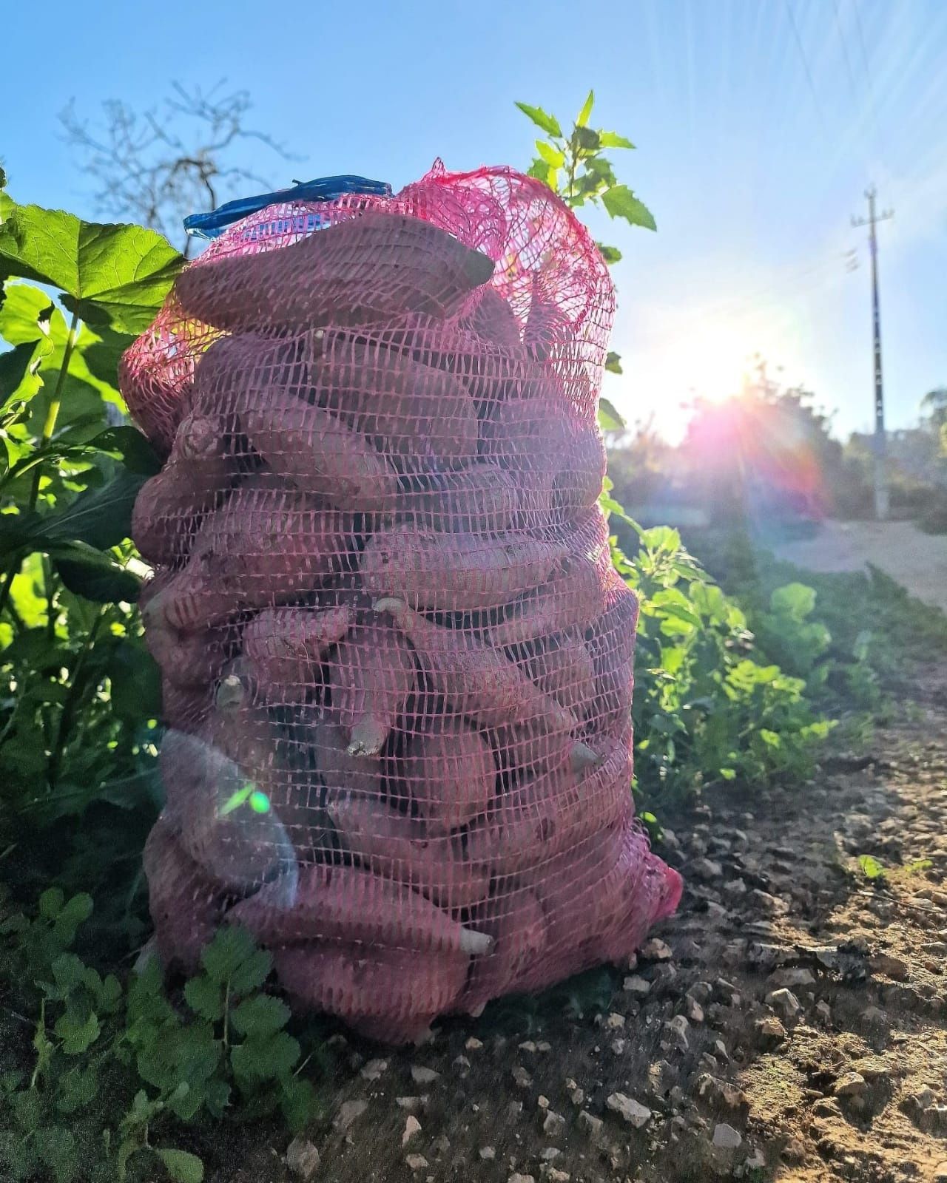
Can I get the width of the sweet potato at [337, 277]?
(A) 4.3 centimetres
(B) 13.0 centimetres
(C) 6.2 centimetres
(D) 9.0 centimetres
C

Measure the width of the pink mesh sack from the image.
(A) 31.4 centimetres
(B) 14.8 centimetres
A

How long would the pink mesh sack be if I held it up to a ruler?
(A) 83.0 centimetres
(B) 54.1 centimetres
B

What's the overall length of the sweet potato at [337, 277]?
(A) 20.4 centimetres
(B) 11.4 centimetres
A

How long is the blue plastic tie, as best you can tell?
(A) 14.1 centimetres
(B) 20.2 centimetres
(C) 9.9 centimetres
(D) 28.9 centimetres
A

